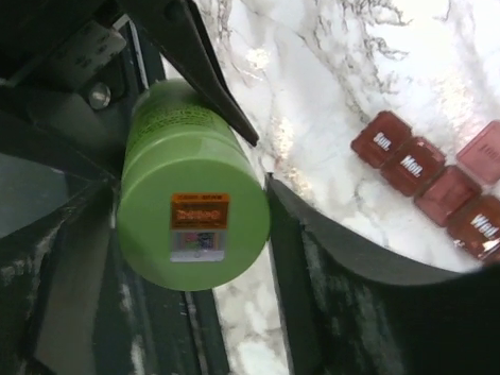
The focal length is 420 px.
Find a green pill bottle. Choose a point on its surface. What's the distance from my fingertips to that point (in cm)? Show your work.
Where the fingertips would meet: at (187, 188), depth ≈ 14.9 cm
Green pill bottle: at (193, 215), depth ≈ 12.9 cm
Ahead = object depth - fingertip depth = 12.9 - 14.9 = -2.0 cm
Right of the fingertips ≈ 0.3 cm
Down from the fingertips ≈ 0.6 cm
Distance = √(ahead² + right² + down²) = √((-2.0)² + 0.3² + 0.6²) = 2.1 cm
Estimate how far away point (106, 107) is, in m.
0.47
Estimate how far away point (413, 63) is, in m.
0.32
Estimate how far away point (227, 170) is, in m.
0.13
